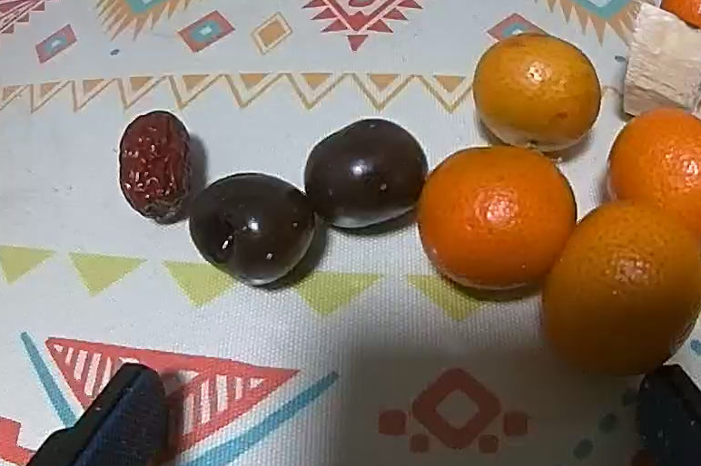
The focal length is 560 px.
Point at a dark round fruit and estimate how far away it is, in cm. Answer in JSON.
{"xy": [253, 224], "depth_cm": 11.6}
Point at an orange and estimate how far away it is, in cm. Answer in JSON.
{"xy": [496, 211], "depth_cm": 10.7}
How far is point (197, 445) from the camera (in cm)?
10.7
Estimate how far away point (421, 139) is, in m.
0.159
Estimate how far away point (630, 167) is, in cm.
11.8
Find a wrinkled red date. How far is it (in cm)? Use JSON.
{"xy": [158, 142], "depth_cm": 13.5}
